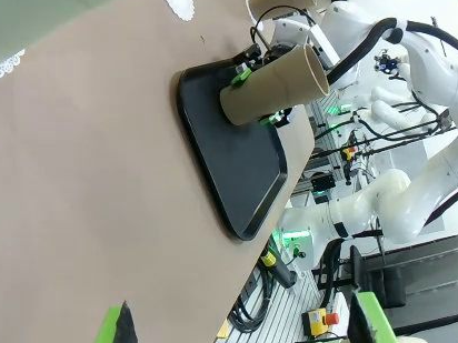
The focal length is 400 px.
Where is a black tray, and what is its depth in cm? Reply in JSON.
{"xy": [240, 158], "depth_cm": 70.7}
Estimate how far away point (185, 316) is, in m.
0.411
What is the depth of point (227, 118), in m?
0.688
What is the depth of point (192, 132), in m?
0.537
